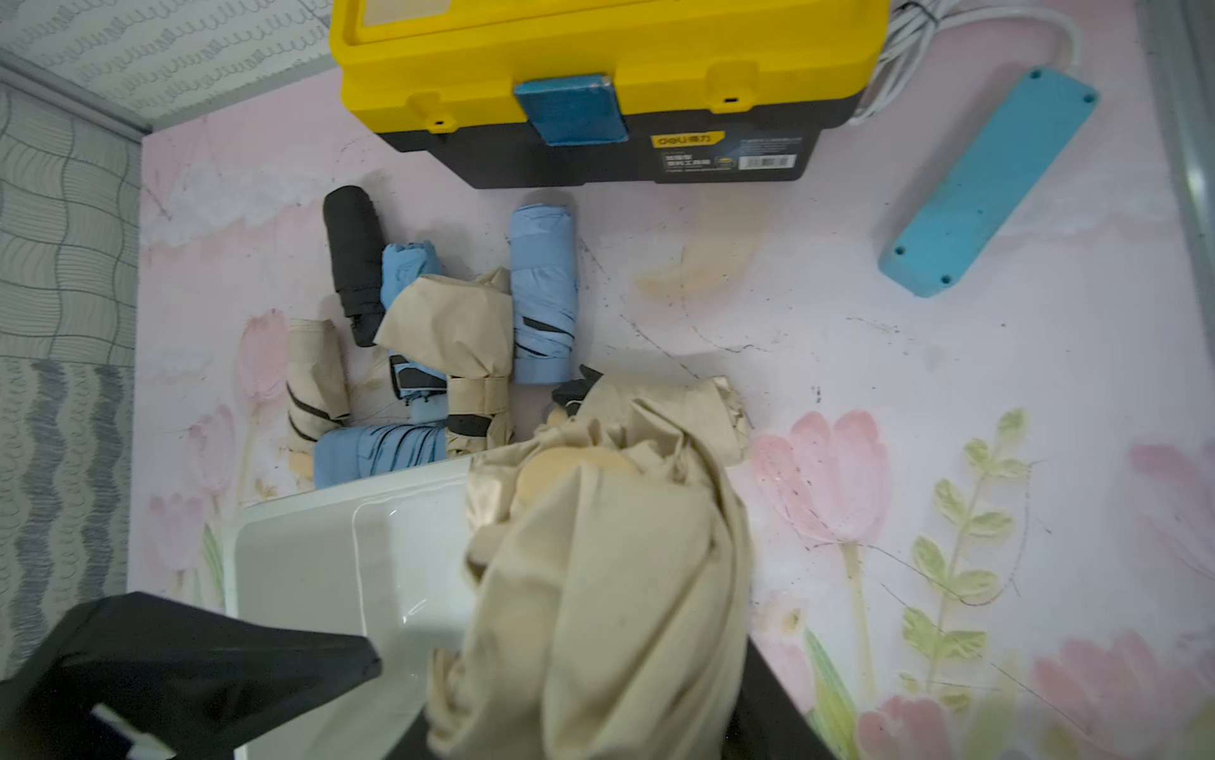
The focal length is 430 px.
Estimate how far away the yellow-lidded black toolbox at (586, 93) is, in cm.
28.9
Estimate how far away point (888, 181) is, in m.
0.352
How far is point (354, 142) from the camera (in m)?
0.514
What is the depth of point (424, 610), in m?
0.438
